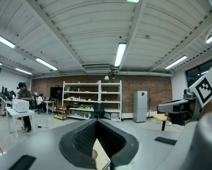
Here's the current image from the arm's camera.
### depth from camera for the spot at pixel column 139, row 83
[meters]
3.65 meters

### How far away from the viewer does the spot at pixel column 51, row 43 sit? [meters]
1.46 meters

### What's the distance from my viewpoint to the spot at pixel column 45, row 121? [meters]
1.84 meters

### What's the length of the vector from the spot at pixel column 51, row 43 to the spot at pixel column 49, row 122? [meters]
3.04 meters

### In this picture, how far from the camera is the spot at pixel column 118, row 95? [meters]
3.41 meters

